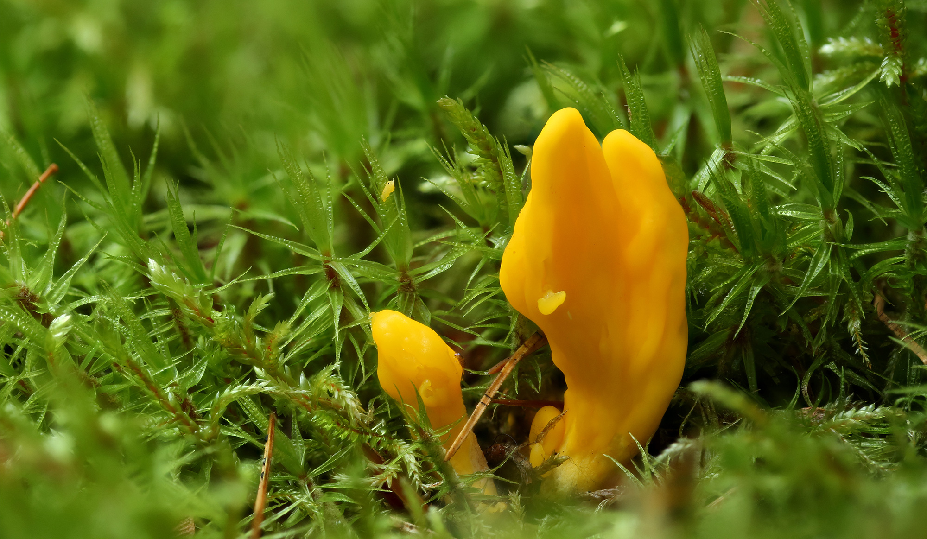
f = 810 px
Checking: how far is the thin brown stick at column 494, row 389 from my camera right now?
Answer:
0.098 m
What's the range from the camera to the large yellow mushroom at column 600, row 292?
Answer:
0.090 m
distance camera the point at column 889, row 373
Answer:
0.097 m
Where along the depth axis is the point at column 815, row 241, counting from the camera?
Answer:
0.097 m
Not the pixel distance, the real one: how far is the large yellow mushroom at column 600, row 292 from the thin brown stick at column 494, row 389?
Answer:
0.018 m
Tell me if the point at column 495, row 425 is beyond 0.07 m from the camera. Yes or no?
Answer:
yes
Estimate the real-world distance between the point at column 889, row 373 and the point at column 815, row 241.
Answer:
0.018 m
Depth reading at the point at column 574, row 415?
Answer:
0.097 m
